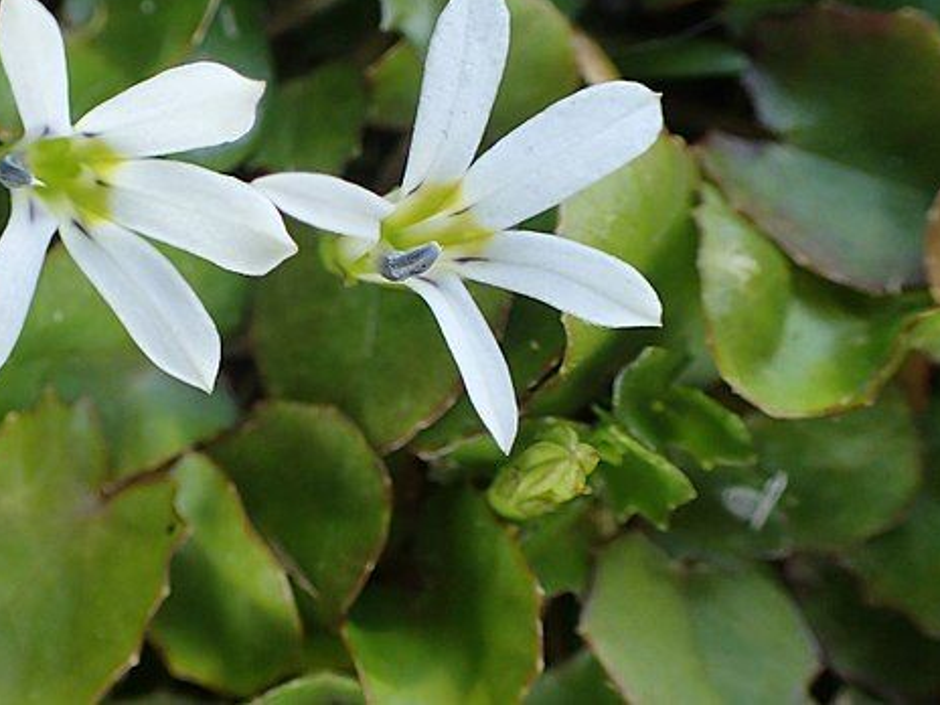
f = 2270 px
Along the viewing direction, how far away is the white flower at column 487, row 199 in cm? Answer in a sentence. -> It's about 8.5 cm away.
